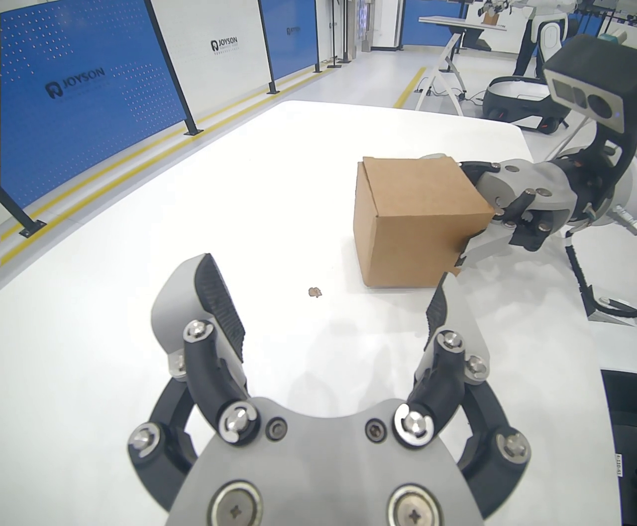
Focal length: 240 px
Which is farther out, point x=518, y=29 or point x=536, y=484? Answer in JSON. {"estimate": "point x=518, y=29"}
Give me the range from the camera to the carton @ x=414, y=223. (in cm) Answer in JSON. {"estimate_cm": 16.3}
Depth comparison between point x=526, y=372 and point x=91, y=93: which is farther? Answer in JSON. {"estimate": "point x=91, y=93"}
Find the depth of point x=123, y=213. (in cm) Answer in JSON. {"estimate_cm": 32.8}
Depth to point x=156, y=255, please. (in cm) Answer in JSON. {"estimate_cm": 27.0}
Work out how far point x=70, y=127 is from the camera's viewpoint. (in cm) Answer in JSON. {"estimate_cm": 140.4}
